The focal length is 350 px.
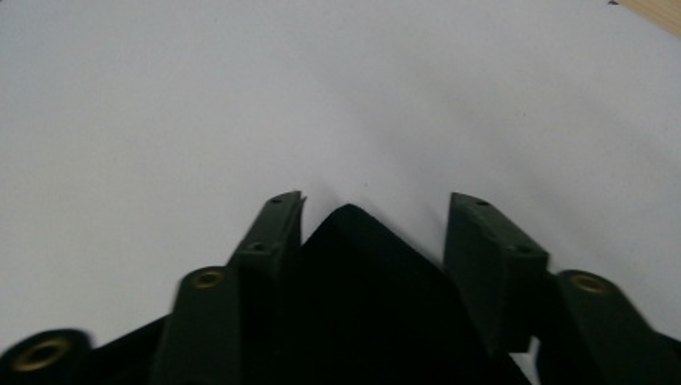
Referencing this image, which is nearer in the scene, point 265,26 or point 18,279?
point 18,279

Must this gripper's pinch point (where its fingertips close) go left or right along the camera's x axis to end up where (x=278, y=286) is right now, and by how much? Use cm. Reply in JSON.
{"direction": "left", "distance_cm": 2.1}

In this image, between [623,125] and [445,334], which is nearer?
[445,334]

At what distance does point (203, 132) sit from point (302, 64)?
0.164ft

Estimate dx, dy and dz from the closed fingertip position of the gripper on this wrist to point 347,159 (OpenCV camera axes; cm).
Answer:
(-0.6, -1.8, 1.5)

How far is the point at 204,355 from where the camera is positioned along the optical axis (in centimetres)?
4.8

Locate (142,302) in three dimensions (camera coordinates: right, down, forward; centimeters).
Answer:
(-6.6, 3.7, 11.6)

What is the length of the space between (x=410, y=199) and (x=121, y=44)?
0.157 m

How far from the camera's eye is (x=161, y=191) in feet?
0.433

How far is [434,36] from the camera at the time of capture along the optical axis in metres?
0.145

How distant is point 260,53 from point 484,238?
0.411 ft

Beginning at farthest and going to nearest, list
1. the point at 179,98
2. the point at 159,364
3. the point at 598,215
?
the point at 179,98
the point at 598,215
the point at 159,364

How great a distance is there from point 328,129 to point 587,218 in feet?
0.301

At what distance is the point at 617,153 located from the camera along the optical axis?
0.380ft

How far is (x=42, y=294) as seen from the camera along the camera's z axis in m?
0.121

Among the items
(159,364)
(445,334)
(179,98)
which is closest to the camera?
(159,364)

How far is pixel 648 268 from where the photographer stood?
101mm

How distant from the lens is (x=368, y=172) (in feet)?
0.408

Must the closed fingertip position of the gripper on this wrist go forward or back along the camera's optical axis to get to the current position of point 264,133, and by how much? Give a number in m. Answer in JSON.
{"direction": "forward", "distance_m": 0.024}

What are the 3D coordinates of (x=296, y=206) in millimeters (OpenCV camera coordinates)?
(-11, 4, 92)

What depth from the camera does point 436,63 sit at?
140mm

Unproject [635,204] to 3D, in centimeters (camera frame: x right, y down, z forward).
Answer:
(9.3, 0.4, 10.9)

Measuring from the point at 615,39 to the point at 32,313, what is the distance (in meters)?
0.234

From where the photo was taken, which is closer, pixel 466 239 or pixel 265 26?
pixel 466 239

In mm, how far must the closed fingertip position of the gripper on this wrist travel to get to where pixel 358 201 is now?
9

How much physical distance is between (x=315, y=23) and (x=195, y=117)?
0.223 ft

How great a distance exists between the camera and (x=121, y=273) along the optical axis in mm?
121
